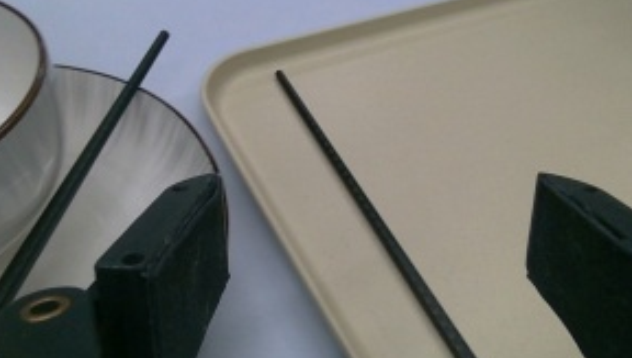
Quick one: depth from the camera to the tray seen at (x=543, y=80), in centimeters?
27.5 centimeters

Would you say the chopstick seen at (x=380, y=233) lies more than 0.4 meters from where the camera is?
no

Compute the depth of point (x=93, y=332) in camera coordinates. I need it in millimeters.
63 millimeters

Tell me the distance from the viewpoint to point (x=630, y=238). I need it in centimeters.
7.3 centimeters

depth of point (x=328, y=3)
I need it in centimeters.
31.5 centimeters

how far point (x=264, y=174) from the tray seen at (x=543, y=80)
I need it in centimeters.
17.7 centimeters

